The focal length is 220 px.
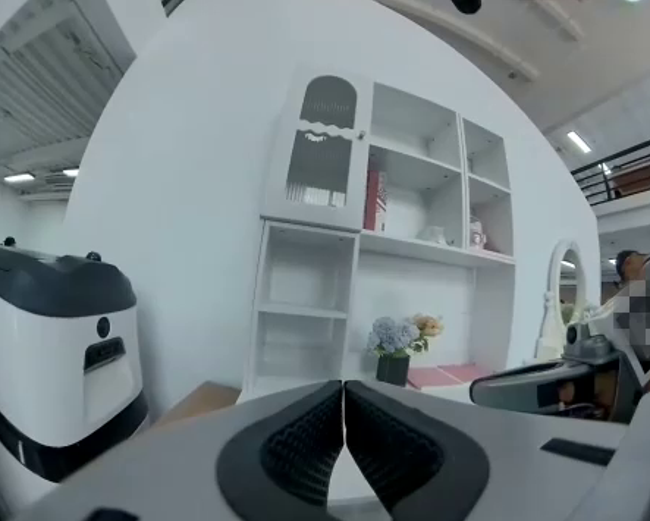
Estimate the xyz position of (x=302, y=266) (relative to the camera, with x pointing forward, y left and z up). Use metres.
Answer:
(0.867, 0.087, -0.023)

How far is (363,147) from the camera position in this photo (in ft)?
2.231

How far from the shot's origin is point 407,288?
0.911 metres

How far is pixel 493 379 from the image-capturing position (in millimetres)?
141

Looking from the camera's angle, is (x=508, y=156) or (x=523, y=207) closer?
(x=508, y=156)

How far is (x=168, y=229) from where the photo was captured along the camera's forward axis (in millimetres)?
814

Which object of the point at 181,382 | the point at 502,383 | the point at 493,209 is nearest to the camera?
the point at 502,383

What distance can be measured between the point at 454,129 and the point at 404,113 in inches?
9.15

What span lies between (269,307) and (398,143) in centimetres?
95.3

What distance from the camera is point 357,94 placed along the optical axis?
70.7 cm

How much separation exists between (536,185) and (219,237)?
197.3cm

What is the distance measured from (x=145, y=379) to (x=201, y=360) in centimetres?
29.1

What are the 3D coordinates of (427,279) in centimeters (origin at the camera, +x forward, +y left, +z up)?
(93.1, -46.1, -8.3)

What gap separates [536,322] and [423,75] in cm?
171.4

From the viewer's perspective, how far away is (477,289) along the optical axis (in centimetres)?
92.7

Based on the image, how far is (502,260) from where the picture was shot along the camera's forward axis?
0.725m

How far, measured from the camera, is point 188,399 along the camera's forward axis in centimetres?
55.9

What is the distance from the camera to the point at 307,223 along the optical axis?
24.95 inches

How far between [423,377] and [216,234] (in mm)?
988

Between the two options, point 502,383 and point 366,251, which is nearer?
point 502,383

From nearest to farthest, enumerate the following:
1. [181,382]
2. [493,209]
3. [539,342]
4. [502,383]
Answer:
[502,383]
[181,382]
[493,209]
[539,342]

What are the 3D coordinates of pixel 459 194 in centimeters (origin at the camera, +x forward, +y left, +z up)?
(75.2, -51.3, 26.1)

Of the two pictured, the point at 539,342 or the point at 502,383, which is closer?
the point at 502,383
